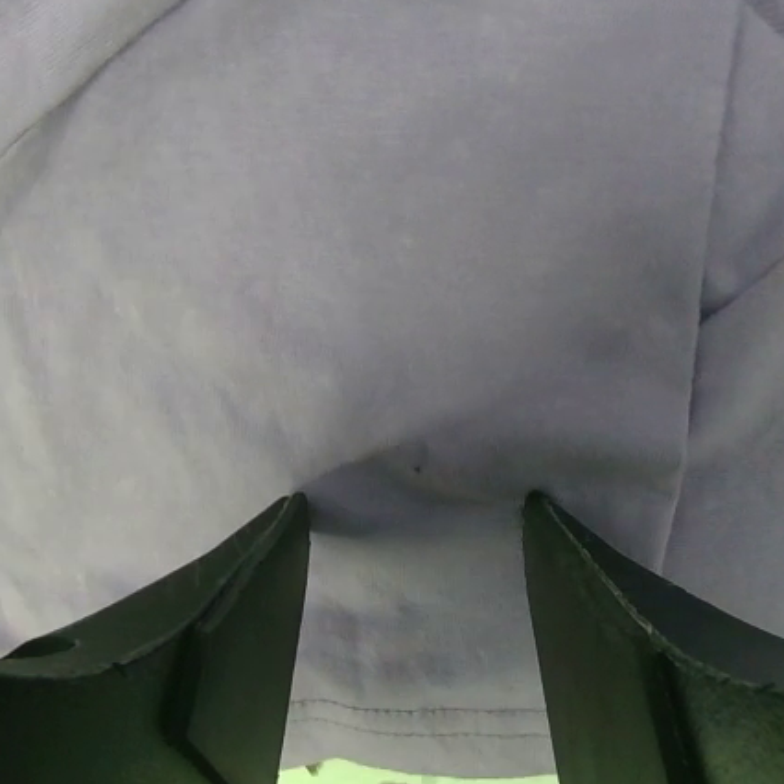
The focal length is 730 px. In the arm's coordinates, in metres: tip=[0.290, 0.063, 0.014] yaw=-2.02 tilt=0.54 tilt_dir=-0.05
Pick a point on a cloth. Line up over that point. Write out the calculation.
Cloth: pixel (192, 249)
Going straight down, the gripper lands at: (421, 501)
Offset right in the picture ≈ -0.046 m
Offset up in the picture ≈ 0.051 m
Picture right, in the arm's axes = (cos(yaw), sin(yaw)) = (cos(-2.02), sin(-2.02)) = (-0.434, -0.901)
Picture up, in the arm's axes = (-sin(yaw), cos(yaw)) = (0.901, -0.434)
Move = offset right · picture right + offset up · picture up = -0.046 · (-0.434, -0.901) + 0.051 · (0.901, -0.434) = (0.066, 0.019) m
Goal = tip + move = (0.290, 0.063) + (0.066, 0.019) = (0.356, 0.082) m
Distance to move = √(0.066² + 0.019²) = 0.069 m
Already lined up (within 0.02 m)? 0.069 ≥ 0.02, so no
